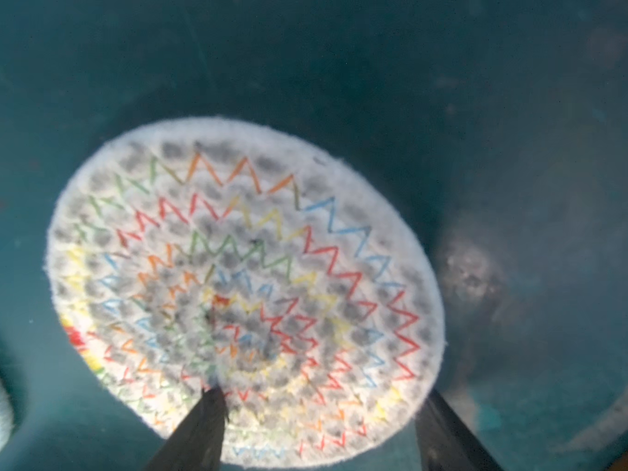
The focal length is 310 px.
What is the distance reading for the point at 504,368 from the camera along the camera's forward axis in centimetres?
8.6

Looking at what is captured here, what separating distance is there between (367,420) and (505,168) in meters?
0.070

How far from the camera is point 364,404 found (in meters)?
0.085

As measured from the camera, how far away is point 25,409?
121 mm

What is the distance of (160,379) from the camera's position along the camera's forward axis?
3.56 inches

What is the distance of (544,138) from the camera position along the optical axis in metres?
0.060

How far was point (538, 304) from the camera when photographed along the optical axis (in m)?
0.076

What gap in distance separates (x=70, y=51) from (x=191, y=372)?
0.077m

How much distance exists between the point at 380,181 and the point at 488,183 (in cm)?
2.2

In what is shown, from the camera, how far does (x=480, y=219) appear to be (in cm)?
6.9

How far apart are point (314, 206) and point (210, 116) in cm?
2.8

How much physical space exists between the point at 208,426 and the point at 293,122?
74 mm

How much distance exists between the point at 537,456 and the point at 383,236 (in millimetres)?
94

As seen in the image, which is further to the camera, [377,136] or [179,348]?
[179,348]

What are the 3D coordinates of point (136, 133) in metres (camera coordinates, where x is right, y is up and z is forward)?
(-0.035, 0.019, 0.061)

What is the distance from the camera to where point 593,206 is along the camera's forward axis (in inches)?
2.56

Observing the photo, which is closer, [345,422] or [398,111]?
[398,111]

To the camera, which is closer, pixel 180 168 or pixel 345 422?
pixel 180 168

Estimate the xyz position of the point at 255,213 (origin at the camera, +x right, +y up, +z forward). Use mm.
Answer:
(-12, 4, 65)

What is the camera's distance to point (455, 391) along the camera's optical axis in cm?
9.2

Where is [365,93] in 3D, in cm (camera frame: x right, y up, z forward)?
(1.0, 2.6, 6.0)
